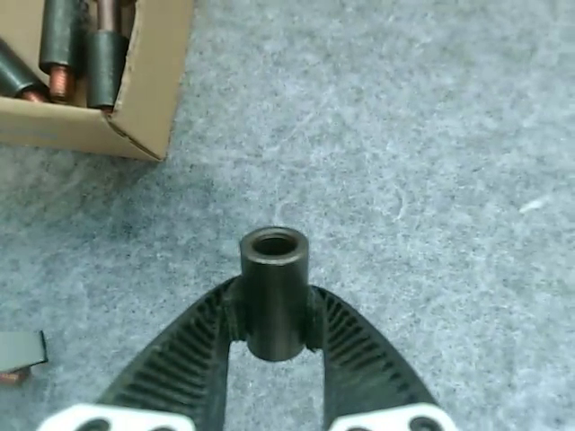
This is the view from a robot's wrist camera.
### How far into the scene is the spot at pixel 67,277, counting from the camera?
177 millimetres.

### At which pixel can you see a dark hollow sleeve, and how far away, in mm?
274,279, 106 millimetres

